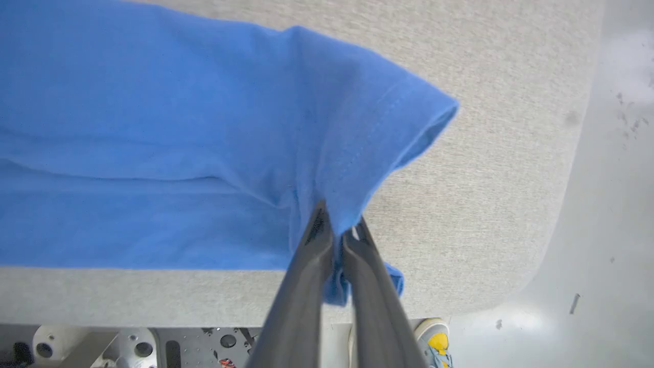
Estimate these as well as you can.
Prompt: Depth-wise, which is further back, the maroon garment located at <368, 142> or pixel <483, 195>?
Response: I can't tell, because I don't see any maroon garment.

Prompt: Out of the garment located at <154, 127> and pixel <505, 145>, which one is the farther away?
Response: Pixel <505, 145>

